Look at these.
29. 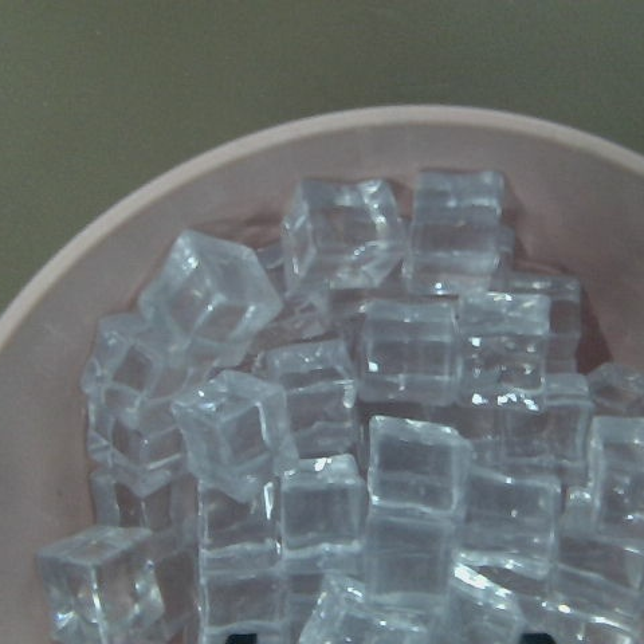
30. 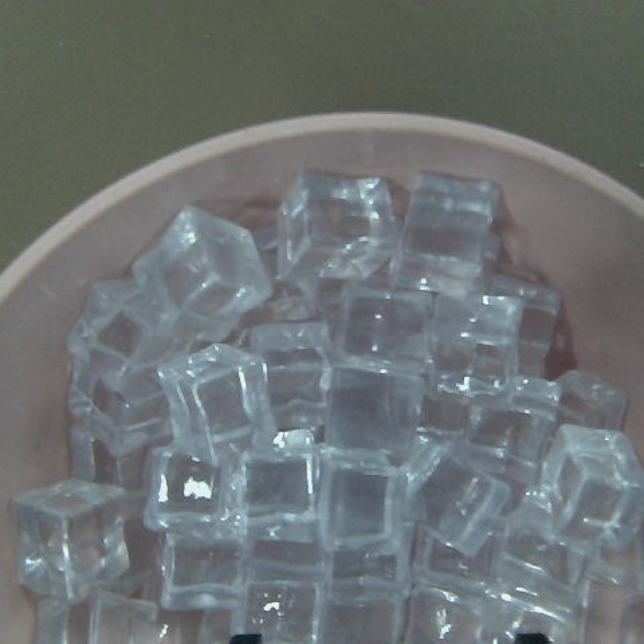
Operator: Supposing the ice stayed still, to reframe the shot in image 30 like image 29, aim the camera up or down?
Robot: up
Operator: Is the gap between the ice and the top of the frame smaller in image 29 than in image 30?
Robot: no
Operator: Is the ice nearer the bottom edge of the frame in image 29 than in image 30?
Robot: yes
